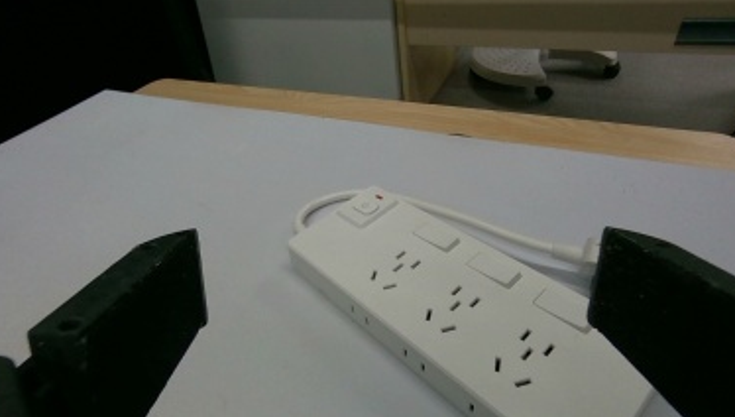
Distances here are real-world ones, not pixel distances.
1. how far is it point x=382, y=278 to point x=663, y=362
The estimated distance from point x=663, y=362 to point x=382, y=278 is 188mm.
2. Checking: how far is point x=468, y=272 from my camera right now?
The depth at point x=468, y=272 is 255mm.
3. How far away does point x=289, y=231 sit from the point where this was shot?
Point x=289, y=231 is at a depth of 342mm.
